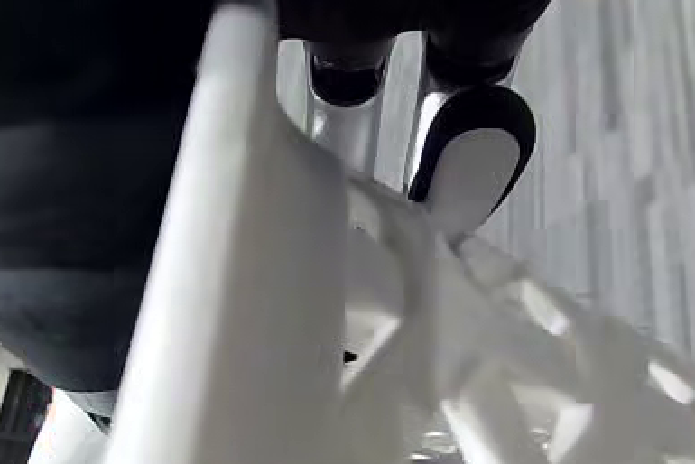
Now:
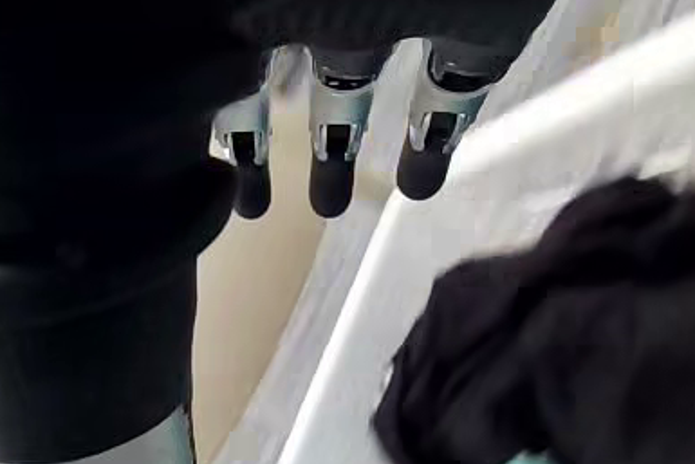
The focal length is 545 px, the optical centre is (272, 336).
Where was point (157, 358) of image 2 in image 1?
on the gripper
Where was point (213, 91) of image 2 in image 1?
on the gripper
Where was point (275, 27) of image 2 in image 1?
on the gripper
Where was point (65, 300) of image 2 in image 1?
on the gripper
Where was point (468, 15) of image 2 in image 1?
on the gripper
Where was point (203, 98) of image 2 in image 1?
on the gripper
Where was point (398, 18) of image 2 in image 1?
on the gripper
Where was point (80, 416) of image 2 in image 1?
on the gripper
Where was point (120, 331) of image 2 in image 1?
on the gripper
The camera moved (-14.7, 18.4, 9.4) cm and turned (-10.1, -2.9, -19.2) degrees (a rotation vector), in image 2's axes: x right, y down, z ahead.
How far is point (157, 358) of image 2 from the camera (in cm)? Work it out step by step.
In image 1: it moves with the camera, so can't triangulate
Depth ≈ 7.0 cm
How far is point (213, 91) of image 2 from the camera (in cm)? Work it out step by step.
In image 1: it moves with the camera, so can't triangulate
Depth ≈ 6.3 cm
